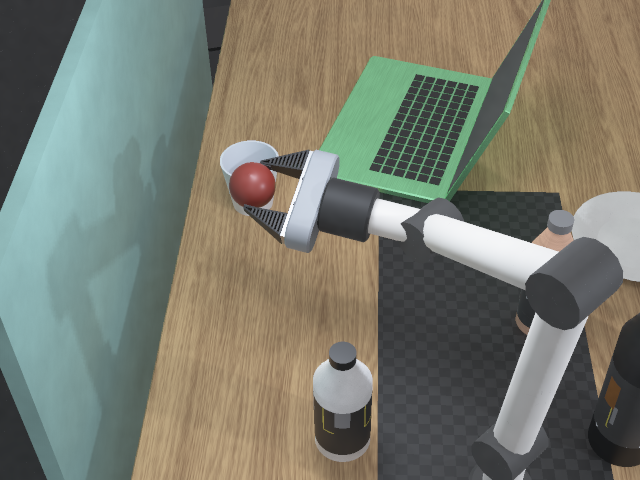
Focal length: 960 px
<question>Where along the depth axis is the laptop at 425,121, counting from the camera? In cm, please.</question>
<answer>Looks like 155.8 cm.</answer>
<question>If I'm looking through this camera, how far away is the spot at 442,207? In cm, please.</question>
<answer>Roughly 110.9 cm from the viewpoint.</answer>
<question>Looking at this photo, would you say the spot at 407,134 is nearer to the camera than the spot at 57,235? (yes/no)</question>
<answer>no</answer>
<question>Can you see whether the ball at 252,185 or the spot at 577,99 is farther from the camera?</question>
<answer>The spot at 577,99 is the farther one.</answer>
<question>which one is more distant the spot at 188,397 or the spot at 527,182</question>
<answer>The spot at 527,182 is deeper.</answer>
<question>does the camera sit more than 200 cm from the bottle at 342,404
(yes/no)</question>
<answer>no</answer>
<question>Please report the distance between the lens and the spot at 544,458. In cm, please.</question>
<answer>Approximately 113.0 cm.</answer>
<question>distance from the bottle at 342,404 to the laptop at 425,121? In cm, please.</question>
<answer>I get 64.8 cm.</answer>
